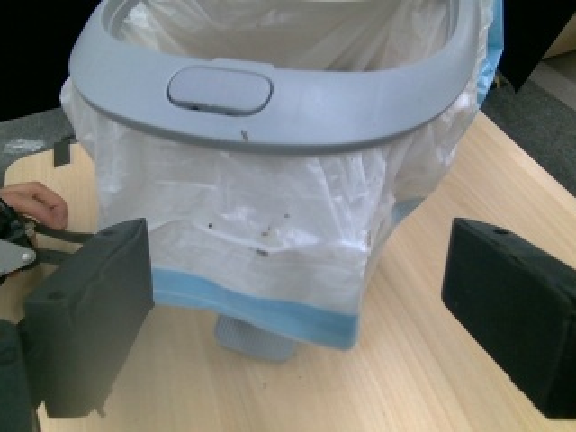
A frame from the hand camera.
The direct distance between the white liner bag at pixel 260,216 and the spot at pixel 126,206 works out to sixty-seven millimetres.
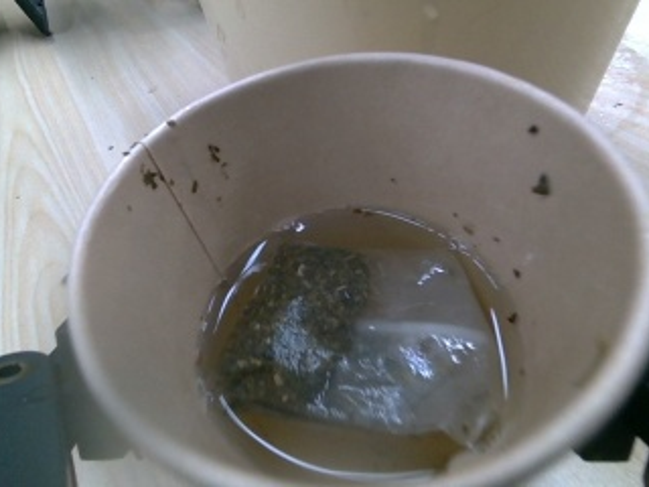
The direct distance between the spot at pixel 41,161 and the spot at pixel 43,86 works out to ninety millimetres.
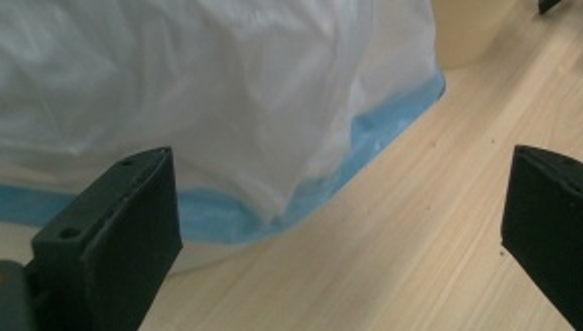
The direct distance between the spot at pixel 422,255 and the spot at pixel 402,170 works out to sixty-six millimetres.
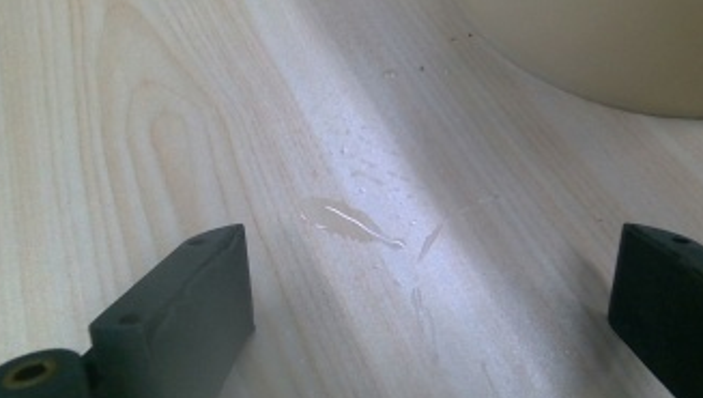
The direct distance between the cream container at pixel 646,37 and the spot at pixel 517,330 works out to seventy-five millimetres.
